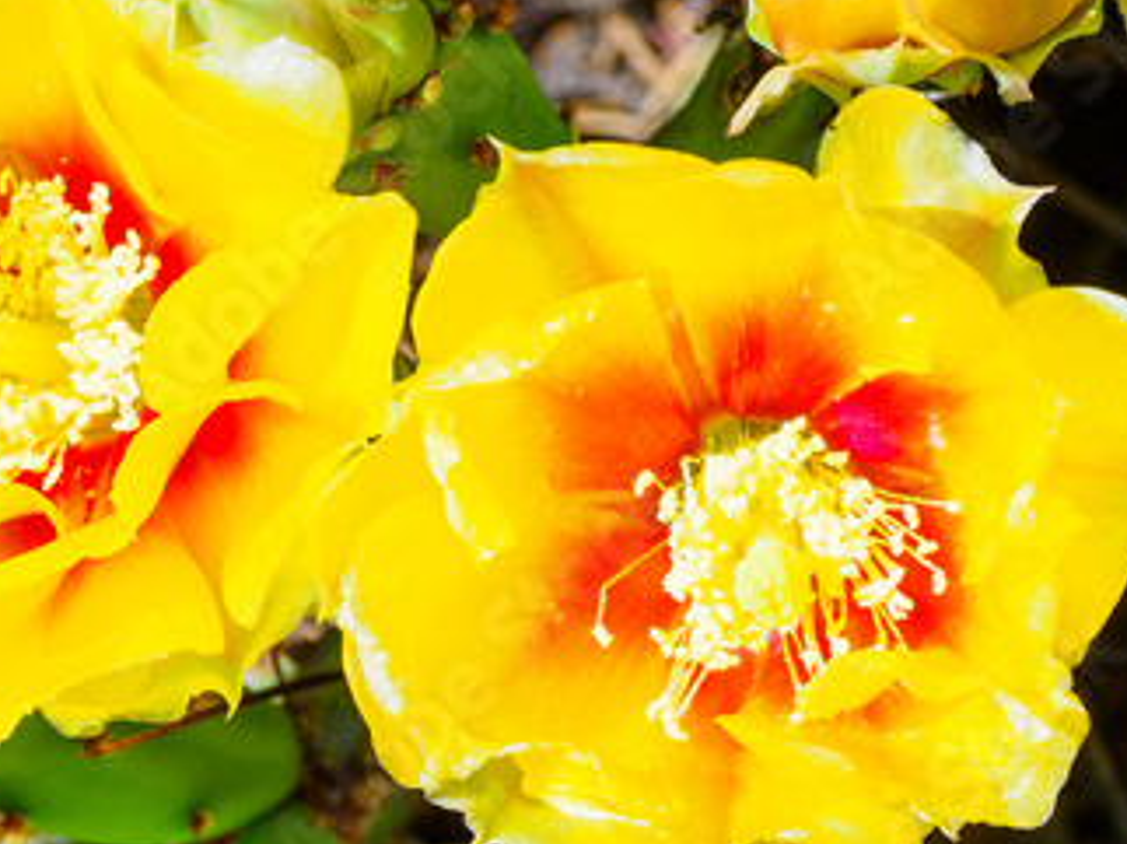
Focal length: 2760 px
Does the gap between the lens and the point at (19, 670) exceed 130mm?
yes
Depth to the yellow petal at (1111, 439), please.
21.6cm
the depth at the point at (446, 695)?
22.3cm
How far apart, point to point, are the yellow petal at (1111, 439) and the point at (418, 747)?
6.0cm
